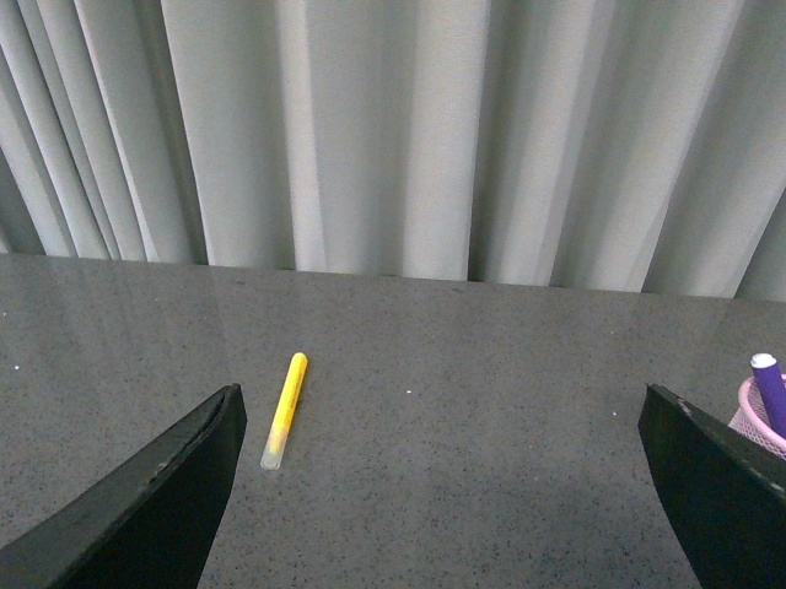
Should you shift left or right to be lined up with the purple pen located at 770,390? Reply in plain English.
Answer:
Right, as far as I can tell.
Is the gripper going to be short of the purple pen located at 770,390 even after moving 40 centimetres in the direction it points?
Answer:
No
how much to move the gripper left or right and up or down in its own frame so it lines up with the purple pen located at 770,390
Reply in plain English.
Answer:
Go 25.4 centimetres to the right and 15.3 centimetres down.
